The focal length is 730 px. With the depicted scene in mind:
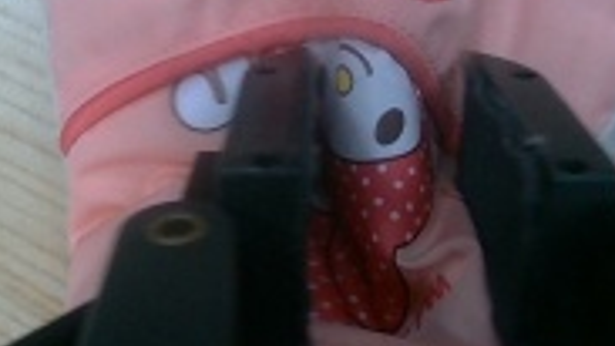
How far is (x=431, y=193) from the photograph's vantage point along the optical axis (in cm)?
10.1

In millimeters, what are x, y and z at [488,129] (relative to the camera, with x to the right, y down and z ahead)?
(22, -5, 87)

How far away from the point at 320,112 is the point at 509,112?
26 mm

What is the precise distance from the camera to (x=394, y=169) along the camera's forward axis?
0.323 feet

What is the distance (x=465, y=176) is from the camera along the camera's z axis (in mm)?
98

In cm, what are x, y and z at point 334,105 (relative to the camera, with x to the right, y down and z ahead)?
(0.4, -0.9, 9.9)

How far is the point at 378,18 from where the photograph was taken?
0.099 meters

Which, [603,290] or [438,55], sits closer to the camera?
[603,290]

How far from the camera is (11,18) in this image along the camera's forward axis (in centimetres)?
13.2

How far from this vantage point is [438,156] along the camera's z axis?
0.342 ft

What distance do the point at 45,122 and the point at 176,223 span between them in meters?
0.066

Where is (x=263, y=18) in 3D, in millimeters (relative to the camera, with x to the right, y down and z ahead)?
(-6, -21, 99)

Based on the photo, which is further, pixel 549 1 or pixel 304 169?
pixel 549 1

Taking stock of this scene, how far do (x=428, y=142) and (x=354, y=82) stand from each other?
0.045 ft

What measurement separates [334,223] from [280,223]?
2.5 cm

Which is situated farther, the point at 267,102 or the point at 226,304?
the point at 267,102

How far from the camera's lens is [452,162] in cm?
10.4

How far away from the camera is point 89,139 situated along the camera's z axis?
9.9cm

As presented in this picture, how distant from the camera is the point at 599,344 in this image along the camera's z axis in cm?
7.7

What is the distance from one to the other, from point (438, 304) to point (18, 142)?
0.076 meters
